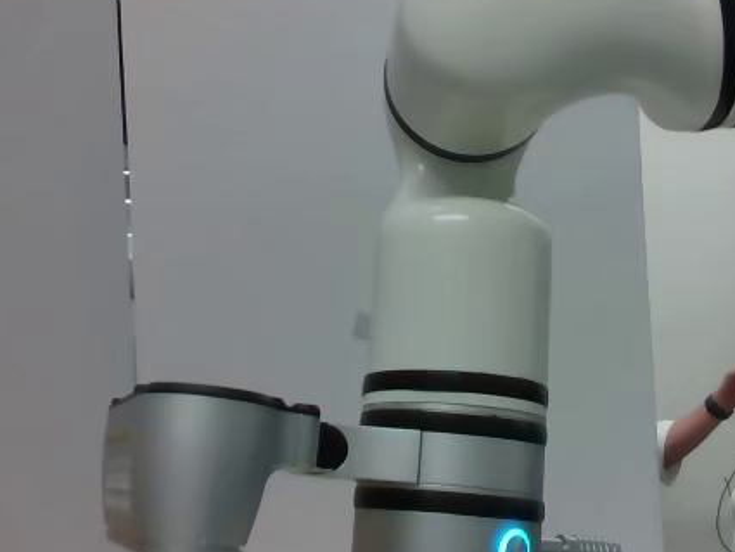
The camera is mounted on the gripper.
depth to the surface at (191, 277):
0.8 metres
range to the surface at (253, 374):
0.8 metres
depth reading for the surface at (732, 224):
2.5 metres
